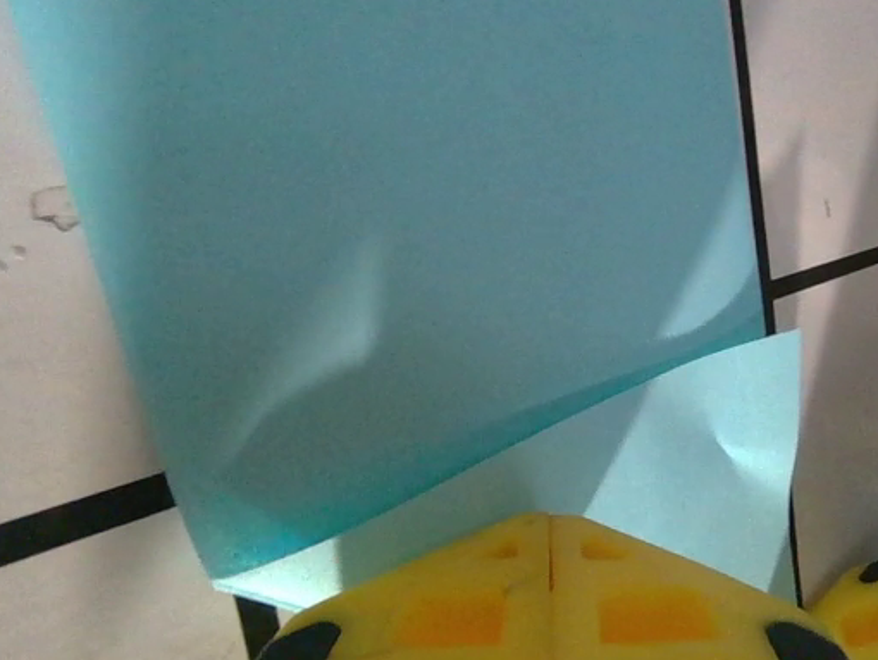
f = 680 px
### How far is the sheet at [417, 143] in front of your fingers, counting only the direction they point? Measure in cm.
1.8 cm or so.

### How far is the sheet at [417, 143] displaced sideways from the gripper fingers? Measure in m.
That's 0.016 m to the left.

